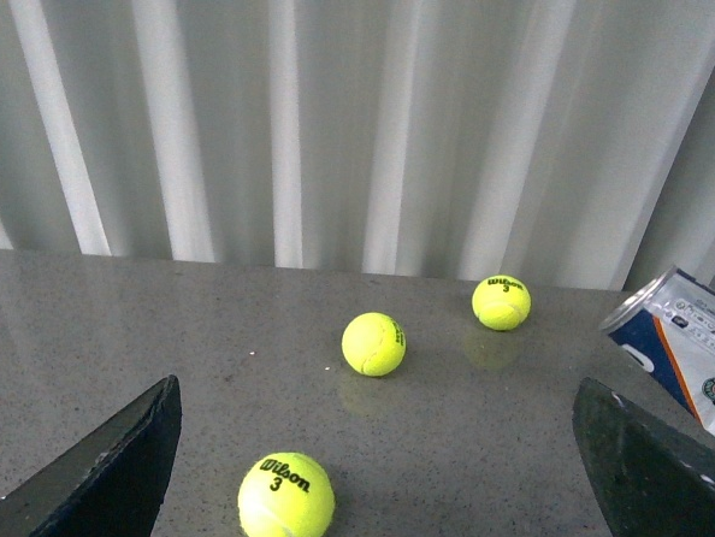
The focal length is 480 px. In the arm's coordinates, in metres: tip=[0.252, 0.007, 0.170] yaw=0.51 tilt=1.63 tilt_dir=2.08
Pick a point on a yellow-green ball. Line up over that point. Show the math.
Yellow-green ball: pixel (285, 493)
Spot straight below the gripper: below the picture
Offset right in the picture ≈ -0.031 m
Offset up in the picture ≈ 0.145 m
Picture right, in the arm's axes = (cos(yaw), sin(yaw)) = (cos(0.51), sin(0.51)) = (0.873, 0.488)
Picture up, in the arm's axes = (-sin(yaw), cos(yaw)) = (-0.488, 0.873)
Move = offset right × picture right + offset up × picture up = -0.031 × (0.873, 0.488) + 0.145 × (-0.488, 0.873) = (-0.098, 0.111) m
Target = tip + move = (0.252, 0.007) + (-0.098, 0.111) = (0.154, 0.118) m
Distance to move = √((-0.098)² + 0.111²) = 0.148 m
Lined up already (within 0.02 m)? 0.148 ≥ 0.02, so no
